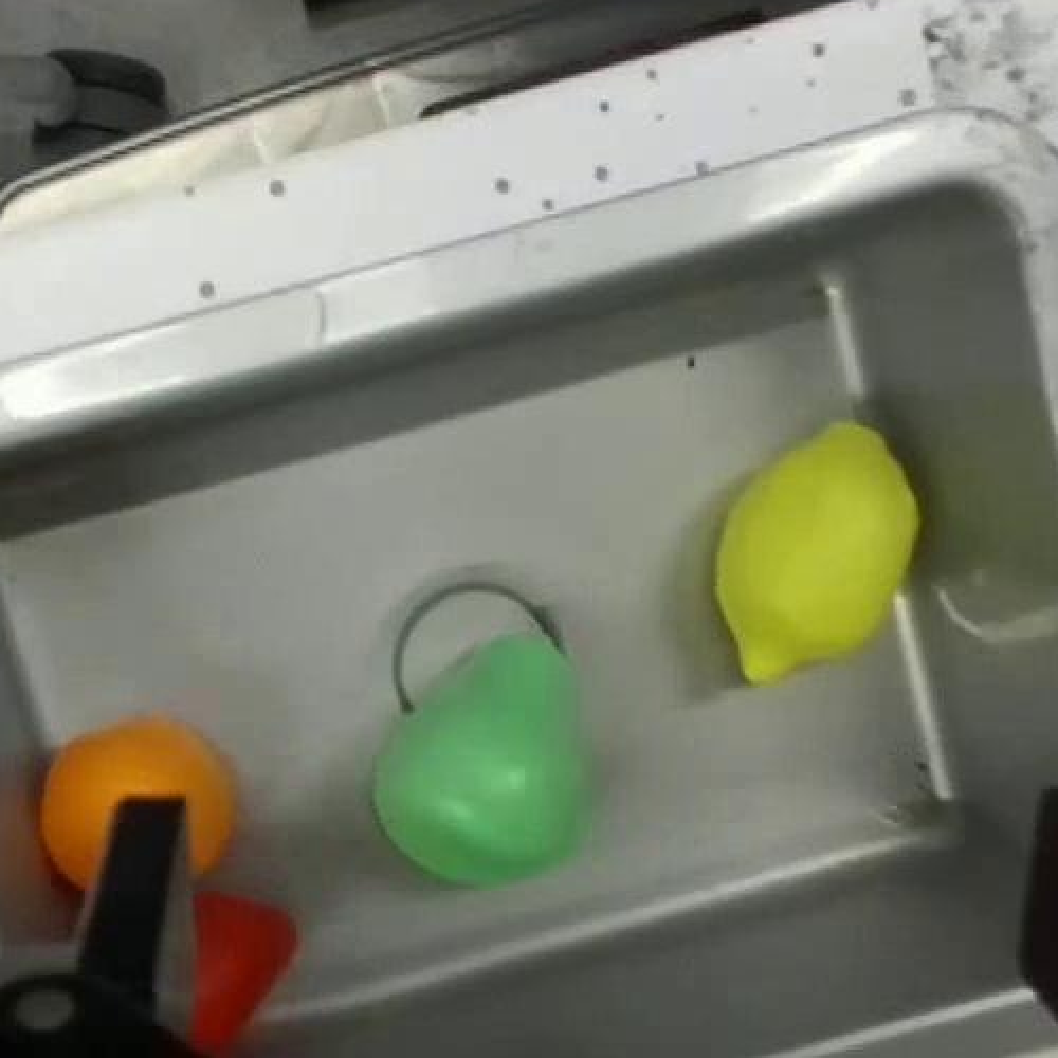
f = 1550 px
[request] If the image is revealed gradually from the bottom up, which of the yellow lemon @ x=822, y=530 or the orange fruit @ x=144, y=758 appears first? Return JSON.
[reply] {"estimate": "the orange fruit"}
[request] A crop window is centered on the orange fruit @ x=144, y=758. To re-center it on the yellow lemon, which way should it slide, right or left? Return JSON.
[reply] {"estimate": "right"}
[request] Which way does the orange fruit @ x=144, y=758 travel if it's shoved inward, toward the photo's middle, left or right? Return JSON.
[reply] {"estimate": "right"}
